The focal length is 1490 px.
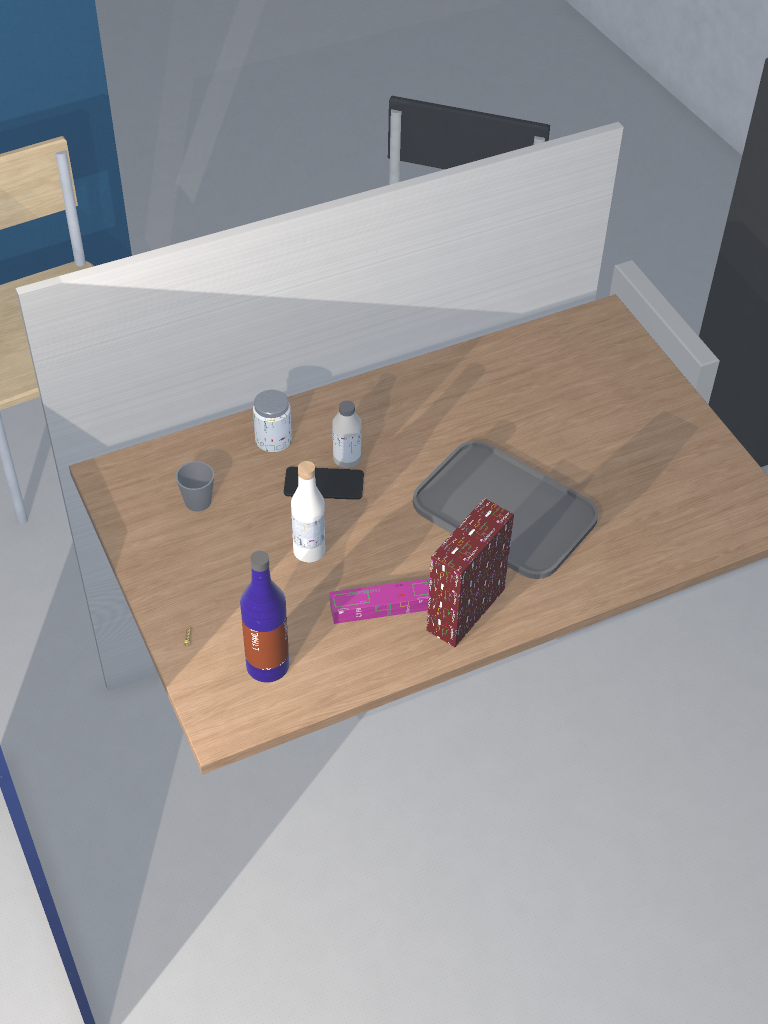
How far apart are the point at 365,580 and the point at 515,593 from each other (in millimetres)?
277

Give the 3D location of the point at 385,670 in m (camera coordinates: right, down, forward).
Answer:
(0.003, 0.279, 2.621)

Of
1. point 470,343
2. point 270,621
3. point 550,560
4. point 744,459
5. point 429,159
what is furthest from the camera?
point 429,159

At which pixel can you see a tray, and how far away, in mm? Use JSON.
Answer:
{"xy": [516, 489], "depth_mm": 2896}

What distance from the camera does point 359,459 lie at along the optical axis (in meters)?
2.933

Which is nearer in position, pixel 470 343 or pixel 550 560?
pixel 550 560

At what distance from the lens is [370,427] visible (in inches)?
118.14

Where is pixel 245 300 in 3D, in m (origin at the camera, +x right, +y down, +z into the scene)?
(-0.272, -0.416, 2.931)

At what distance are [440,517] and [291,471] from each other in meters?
0.308

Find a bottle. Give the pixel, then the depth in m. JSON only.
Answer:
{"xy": [347, 436], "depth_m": 2.860}

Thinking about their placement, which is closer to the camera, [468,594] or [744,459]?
[468,594]

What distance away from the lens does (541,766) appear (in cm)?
354.2

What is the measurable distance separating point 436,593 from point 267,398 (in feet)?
1.883

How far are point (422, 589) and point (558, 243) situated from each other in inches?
36.83

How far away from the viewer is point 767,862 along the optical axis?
11.121ft

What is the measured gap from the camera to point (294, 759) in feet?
11.627

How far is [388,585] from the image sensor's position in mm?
2695

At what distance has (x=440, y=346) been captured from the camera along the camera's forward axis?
129.15 inches

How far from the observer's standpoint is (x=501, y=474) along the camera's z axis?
2.920 meters
